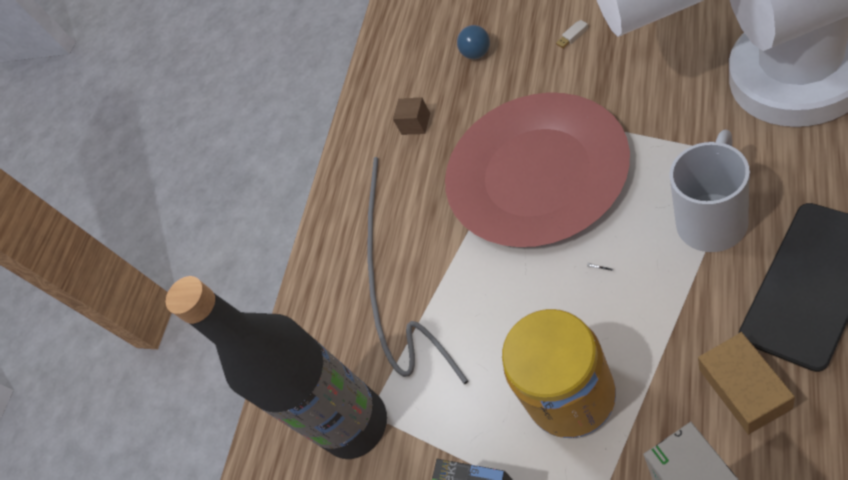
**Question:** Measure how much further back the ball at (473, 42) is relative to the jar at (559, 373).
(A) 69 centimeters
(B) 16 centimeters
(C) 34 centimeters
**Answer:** C

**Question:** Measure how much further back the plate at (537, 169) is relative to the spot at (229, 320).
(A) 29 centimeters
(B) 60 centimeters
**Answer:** A

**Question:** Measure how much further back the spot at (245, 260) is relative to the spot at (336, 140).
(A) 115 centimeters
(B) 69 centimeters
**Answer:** A

